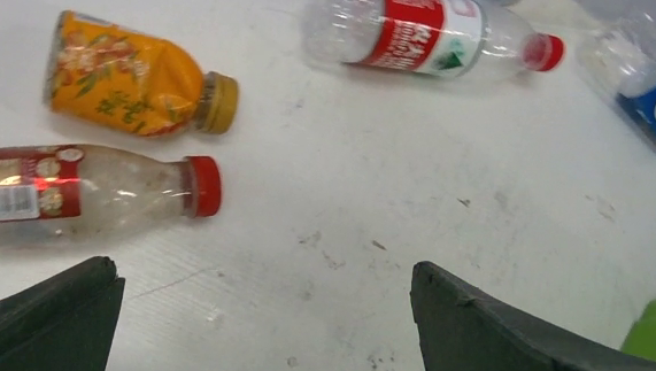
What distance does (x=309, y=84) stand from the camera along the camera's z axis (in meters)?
0.400

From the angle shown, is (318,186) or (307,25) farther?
(307,25)

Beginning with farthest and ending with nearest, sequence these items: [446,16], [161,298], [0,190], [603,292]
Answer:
[603,292]
[446,16]
[161,298]
[0,190]

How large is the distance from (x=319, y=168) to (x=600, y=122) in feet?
1.019

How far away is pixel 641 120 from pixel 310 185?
1.248 feet

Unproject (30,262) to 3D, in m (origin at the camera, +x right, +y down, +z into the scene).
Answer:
(-0.183, 0.047, 0.286)

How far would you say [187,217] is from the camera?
332 mm

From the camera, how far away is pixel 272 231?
354mm

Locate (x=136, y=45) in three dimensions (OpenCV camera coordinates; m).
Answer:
(-0.114, -0.083, 0.289)

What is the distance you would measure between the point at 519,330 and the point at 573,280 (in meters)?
0.403

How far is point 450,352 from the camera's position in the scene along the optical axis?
0.379ft

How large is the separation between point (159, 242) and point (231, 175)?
71 millimetres

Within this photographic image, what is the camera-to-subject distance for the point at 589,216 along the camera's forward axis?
1.571 feet

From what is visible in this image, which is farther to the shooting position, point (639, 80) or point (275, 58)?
point (639, 80)

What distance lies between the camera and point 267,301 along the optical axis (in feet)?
1.107

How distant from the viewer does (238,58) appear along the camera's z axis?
382 mm

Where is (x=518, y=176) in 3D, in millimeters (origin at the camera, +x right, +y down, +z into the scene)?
(168, -7, 459)

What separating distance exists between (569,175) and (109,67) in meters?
0.408

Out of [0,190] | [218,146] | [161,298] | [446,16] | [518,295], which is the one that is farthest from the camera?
[518,295]

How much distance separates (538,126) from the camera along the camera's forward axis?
1.593 ft

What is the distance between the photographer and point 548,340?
0.089m

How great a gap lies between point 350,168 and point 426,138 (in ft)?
0.260

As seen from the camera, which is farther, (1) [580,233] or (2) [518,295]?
(1) [580,233]
